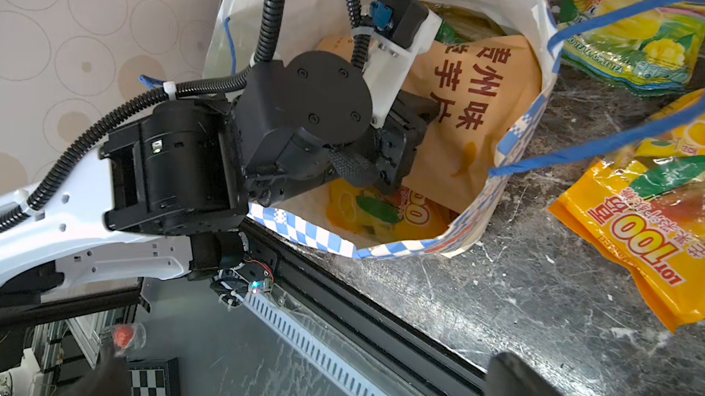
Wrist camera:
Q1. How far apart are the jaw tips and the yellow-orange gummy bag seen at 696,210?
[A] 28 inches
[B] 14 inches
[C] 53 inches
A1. B

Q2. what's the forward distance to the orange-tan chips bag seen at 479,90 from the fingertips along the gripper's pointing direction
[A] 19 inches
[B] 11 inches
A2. B

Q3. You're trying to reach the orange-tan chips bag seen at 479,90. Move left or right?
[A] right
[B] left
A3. A

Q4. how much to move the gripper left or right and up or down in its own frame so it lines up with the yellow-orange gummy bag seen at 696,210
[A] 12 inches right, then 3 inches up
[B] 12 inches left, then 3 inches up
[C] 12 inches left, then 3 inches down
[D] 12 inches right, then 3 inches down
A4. D

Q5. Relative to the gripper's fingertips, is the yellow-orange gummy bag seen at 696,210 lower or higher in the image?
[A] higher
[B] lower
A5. A

